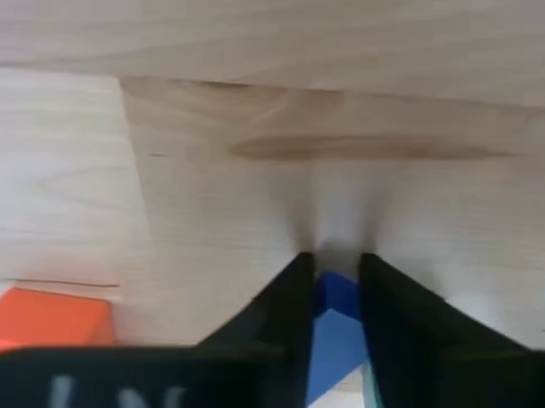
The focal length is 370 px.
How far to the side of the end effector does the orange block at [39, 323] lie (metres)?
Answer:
Left by 0.088m.
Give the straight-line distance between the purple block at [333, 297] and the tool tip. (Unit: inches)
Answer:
0.6in.
